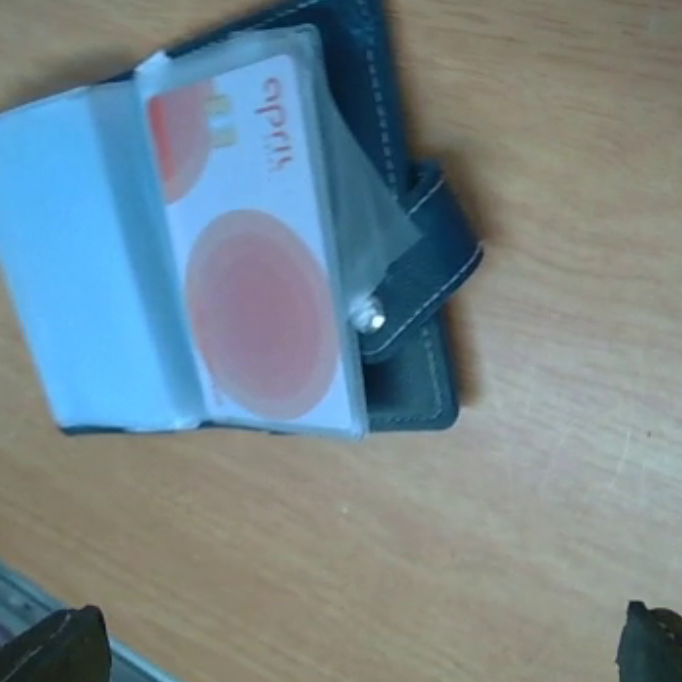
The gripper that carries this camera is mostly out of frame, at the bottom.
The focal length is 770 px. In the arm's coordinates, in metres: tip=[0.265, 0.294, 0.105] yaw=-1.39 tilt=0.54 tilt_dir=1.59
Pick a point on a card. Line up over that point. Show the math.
Card: pixel (236, 142)
Spot straight below the gripper: (587, 395)
Error right in the picture ≈ -0.083 m
Error up in the picture ≈ 0.052 m
Picture right, in the arm's axes = (cos(yaw), sin(yaw)) = (cos(-1.39), sin(-1.39)) = (0.180, -0.984)
Picture up, in the arm's axes = (-sin(yaw), cos(yaw)) = (0.984, 0.180)
Move = error right × picture right + error up × picture up = -0.083 × (0.180, -0.984) + 0.052 × (0.984, 0.180) = (0.036, 0.091) m
Target = tip + move = (0.265, 0.294) + (0.036, 0.091) = (0.301, 0.385) m
Length of the move = √(0.036² + 0.091²) = 0.098 m
Lined up before moving (within 0.02 m)? 0.098 ≥ 0.02, so no
